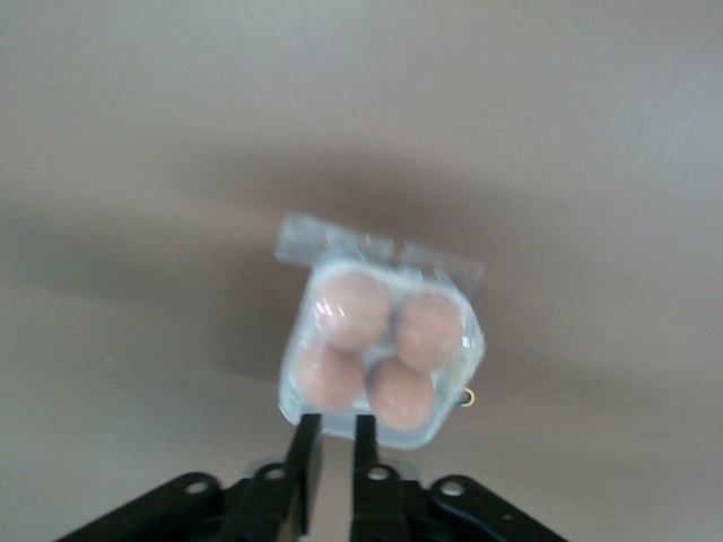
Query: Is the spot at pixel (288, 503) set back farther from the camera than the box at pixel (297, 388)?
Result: no
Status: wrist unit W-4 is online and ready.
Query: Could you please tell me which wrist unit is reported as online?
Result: W-4
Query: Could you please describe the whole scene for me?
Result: A clear plastic package holding four brown, egg-like objects in a two-by-two arrangement sits against a plain, greyish-beige surface. Two black gripper fingers reach in from the bottom of the view, close to the package. Soft shadows spread across the surface around it.
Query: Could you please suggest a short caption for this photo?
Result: Black gripper near packaged brown eggs
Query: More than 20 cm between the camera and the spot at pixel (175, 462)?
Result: yes
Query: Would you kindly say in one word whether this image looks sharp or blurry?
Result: Blurry
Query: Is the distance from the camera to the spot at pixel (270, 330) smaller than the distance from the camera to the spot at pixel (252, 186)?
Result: no
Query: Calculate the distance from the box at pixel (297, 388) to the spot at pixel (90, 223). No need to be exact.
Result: It comes to 16 cm.
